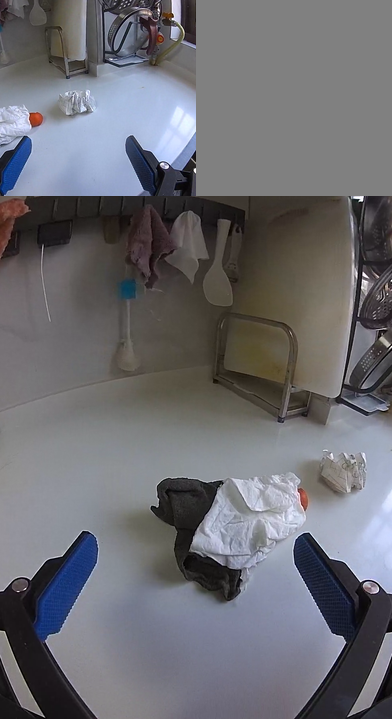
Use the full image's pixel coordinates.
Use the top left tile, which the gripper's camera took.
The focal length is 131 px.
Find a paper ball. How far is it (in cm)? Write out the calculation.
Location: (77, 102)
Opposite edges: (58, 105), (94, 99)
Apparent span = √((94 - 58)² + (105 - 99)²) = 36 px
True span ≈ 7.6 cm
Distance from the camera = focal length · true span / apparent span = 131 · 7.6 / 36 = 27.7 cm
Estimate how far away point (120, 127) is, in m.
0.239
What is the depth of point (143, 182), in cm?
6.9
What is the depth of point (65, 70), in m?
0.412
